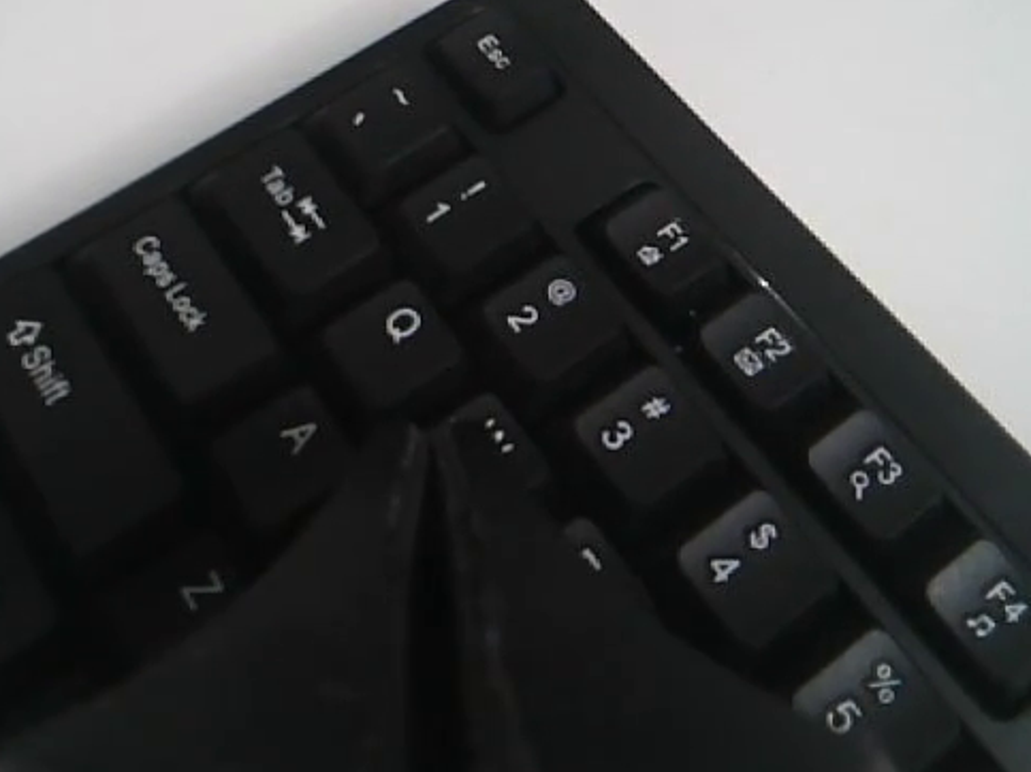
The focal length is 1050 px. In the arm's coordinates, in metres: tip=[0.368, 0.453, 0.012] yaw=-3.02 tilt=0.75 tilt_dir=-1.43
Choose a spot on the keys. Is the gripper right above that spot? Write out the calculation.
Keys: pixel (161, 303)
Where the gripper would land: (424, 575)
Error right in the picture ≈ -0.035 m
Error up in the picture ≈ 0.032 m
Picture right, in the arm's axes = (cos(yaw), sin(yaw)) = (cos(-3.02), sin(-3.02)) = (-0.993, -0.121)
Picture up, in the arm's axes = (-sin(yaw), cos(yaw)) = (0.121, -0.993)
Move = error right · picture right + error up · picture up = -0.035 · (-0.993, -0.121) + 0.032 · (0.121, -0.993) = (0.039, -0.028) m
New position = tip + move = (0.368, 0.453) + (0.039, -0.028) = (0.407, 0.425) m
Length of the move = √(0.039² + (-0.028)²) = 0.048 m
Lined up (within 0.02 m)? 0.048 ≥ 0.02, so no
